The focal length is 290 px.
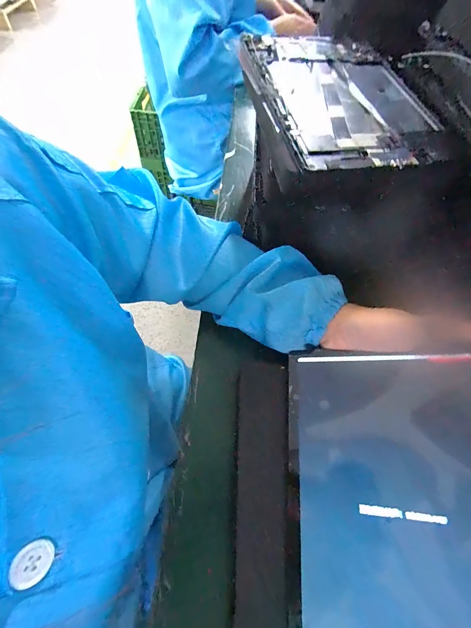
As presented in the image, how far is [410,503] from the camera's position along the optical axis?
197 millimetres

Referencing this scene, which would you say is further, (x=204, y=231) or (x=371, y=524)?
(x=204, y=231)

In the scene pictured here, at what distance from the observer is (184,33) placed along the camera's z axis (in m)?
0.492

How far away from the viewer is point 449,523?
18.6 cm

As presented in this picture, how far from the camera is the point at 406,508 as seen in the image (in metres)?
0.196

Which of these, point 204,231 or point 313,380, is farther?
point 204,231

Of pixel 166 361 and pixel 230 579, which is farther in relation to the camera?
pixel 166 361

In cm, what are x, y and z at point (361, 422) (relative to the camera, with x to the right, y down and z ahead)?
(10.0, 8.7, 22.8)

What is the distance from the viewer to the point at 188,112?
716 millimetres

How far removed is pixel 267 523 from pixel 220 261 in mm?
222

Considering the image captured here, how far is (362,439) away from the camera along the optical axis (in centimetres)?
22.3

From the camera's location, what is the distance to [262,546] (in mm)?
212

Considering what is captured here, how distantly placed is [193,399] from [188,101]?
72.8 centimetres

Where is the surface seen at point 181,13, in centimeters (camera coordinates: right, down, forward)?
(-8.8, -49.3, 47.0)

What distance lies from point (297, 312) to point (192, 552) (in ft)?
0.663

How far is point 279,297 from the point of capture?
9.77 inches

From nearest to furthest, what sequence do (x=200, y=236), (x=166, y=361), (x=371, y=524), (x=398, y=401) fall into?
(x=371, y=524) → (x=398, y=401) → (x=200, y=236) → (x=166, y=361)

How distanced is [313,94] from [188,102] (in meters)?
0.499

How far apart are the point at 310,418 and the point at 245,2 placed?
0.856 m

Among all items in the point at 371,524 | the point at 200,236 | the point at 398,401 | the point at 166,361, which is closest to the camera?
the point at 371,524

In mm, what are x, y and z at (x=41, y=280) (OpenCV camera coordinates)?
(-103, -18, 152)

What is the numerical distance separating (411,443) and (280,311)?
140 mm

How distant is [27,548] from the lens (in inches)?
5.71
